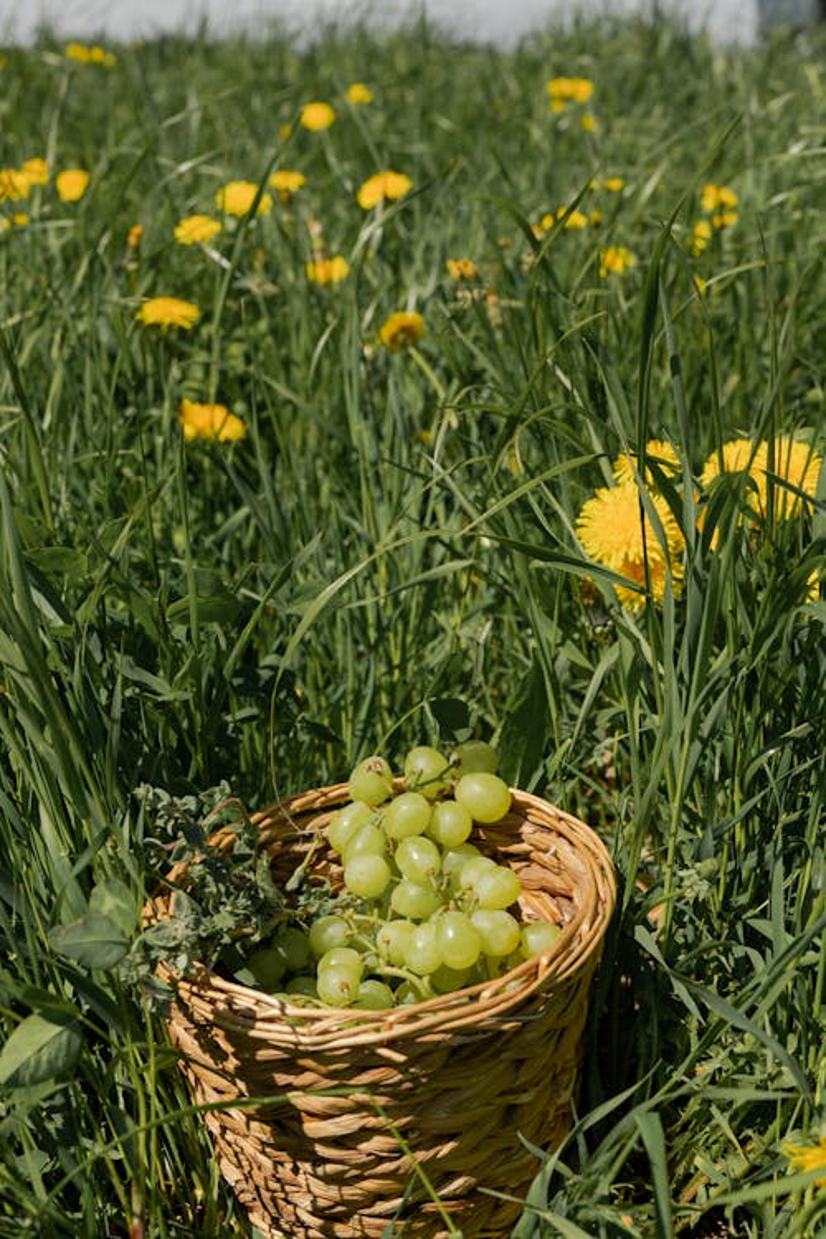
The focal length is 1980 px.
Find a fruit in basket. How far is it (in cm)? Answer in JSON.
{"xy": [405, 892], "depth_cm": 80.0}
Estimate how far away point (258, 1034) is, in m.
0.716
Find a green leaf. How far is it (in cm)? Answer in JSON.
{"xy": [91, 940], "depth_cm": 71.1}
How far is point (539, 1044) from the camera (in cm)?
74.6
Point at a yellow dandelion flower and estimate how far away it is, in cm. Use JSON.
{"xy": [631, 542], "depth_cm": 85.8}
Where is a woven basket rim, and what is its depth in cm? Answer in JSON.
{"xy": [418, 1015], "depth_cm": 71.7}
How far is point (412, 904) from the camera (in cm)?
79.9
